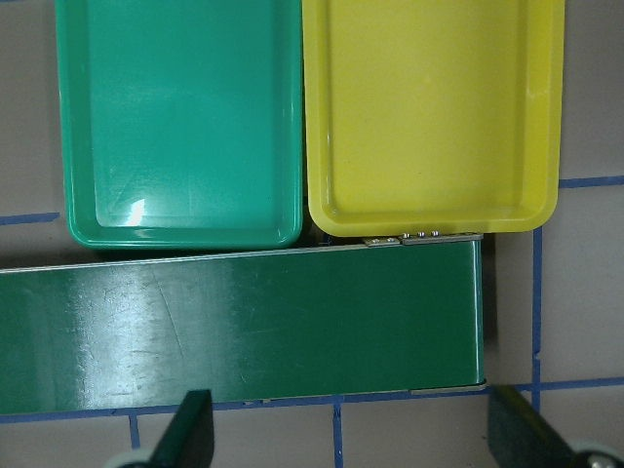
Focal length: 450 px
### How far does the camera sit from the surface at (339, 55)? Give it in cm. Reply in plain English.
The z-distance from the camera to the surface at (339, 55) is 48.6 cm.

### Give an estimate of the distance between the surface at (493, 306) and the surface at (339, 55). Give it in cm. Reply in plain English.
As the crow flies, the surface at (493, 306) to the surface at (339, 55) is 33.2 cm.

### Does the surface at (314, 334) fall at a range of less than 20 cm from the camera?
No

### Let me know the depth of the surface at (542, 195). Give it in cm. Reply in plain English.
Measured from the camera, the surface at (542, 195) is 48.1 cm away.

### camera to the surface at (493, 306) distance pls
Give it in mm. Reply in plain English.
Seen from the camera, the surface at (493, 306) lies at a depth of 526 mm.

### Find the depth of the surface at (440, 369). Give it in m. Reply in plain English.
From the lens, the surface at (440, 369) is about 0.462 m away.

